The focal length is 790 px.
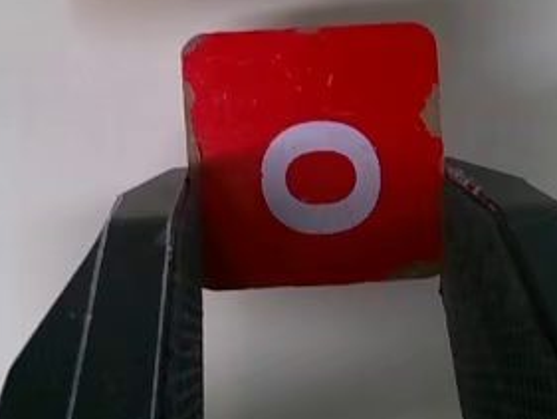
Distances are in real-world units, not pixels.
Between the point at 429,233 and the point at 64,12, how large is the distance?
0.086 m

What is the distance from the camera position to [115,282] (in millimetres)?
71

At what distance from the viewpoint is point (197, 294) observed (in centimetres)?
9.0

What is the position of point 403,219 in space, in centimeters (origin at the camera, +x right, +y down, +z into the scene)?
(1.5, 0.1, 9.5)

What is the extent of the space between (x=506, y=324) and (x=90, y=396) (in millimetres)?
38

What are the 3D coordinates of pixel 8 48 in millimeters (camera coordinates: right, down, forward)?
(-51, -30, 143)

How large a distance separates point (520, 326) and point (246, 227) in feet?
0.119

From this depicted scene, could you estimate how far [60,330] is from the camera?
2.65 inches

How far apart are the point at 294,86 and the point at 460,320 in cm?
3.3

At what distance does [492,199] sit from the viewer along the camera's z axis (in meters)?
0.082

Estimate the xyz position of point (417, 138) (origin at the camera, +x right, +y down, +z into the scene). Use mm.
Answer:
(17, -9, 94)

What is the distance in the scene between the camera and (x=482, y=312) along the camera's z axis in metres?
0.080

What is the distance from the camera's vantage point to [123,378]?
64mm

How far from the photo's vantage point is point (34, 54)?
14.3 cm

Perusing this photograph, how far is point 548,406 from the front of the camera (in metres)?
0.066

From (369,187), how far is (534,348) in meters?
0.032

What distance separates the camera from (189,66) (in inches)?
3.72
